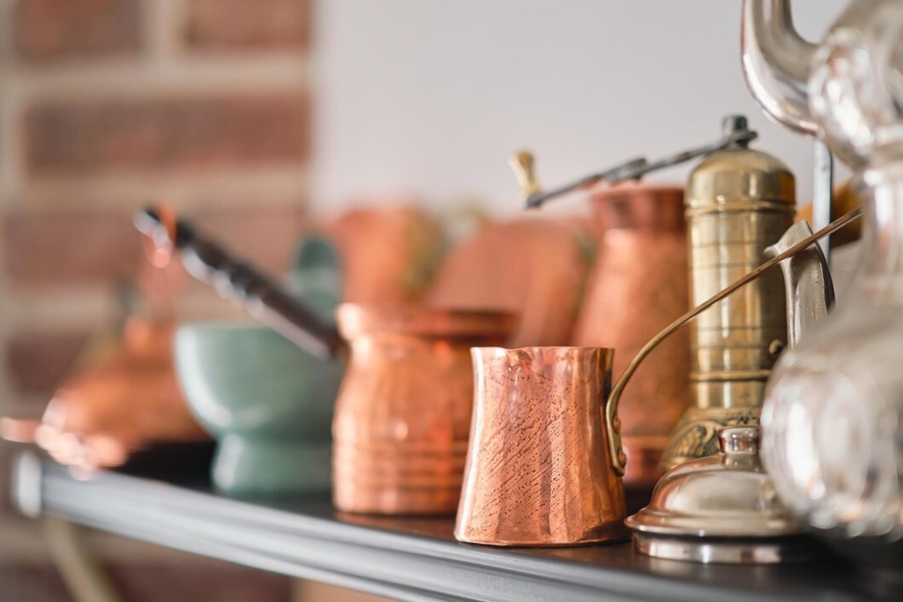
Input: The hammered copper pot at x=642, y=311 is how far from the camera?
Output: 34.8 in
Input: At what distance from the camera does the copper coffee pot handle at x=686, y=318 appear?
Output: 29.3 in
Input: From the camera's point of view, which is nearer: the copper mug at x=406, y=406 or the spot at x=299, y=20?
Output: The copper mug at x=406, y=406
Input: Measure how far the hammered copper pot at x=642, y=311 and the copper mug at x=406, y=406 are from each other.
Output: 5.4 in
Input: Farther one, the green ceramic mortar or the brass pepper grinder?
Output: The green ceramic mortar
